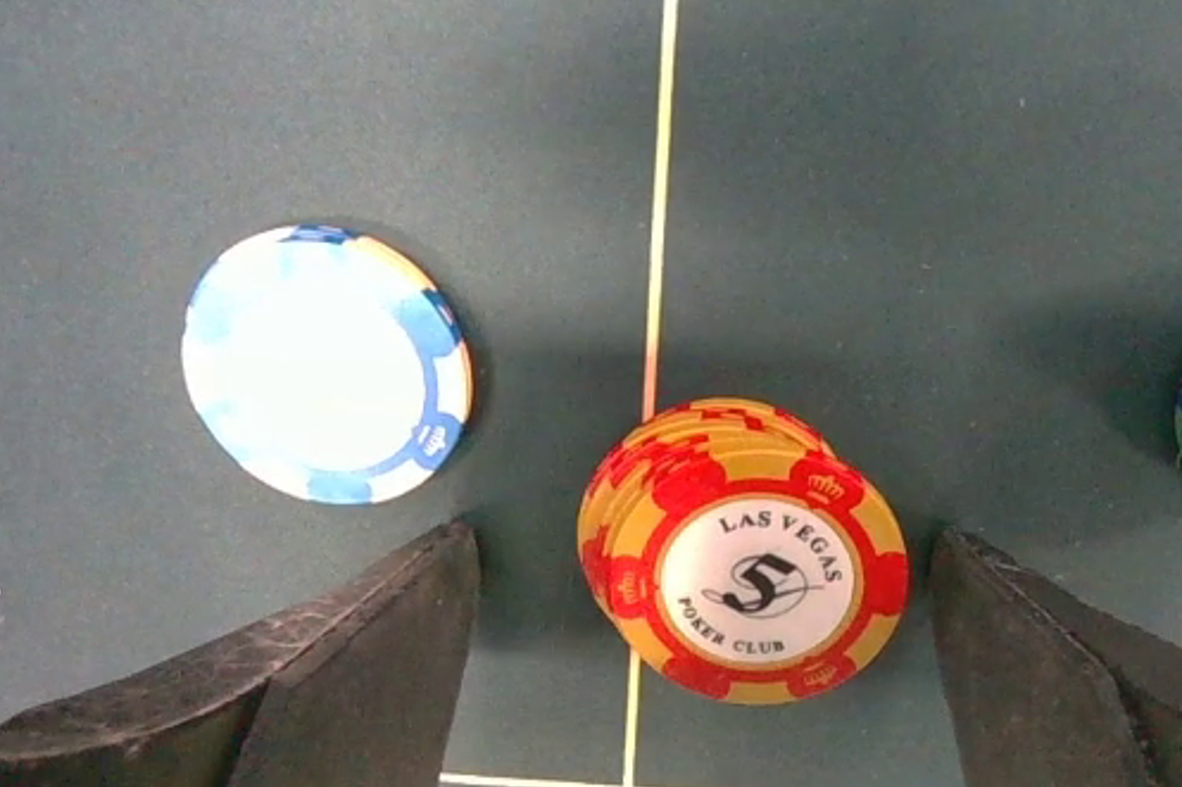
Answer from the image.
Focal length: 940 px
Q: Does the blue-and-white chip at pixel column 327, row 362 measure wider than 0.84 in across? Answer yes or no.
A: Yes.
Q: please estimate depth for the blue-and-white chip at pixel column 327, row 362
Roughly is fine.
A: 5 in.
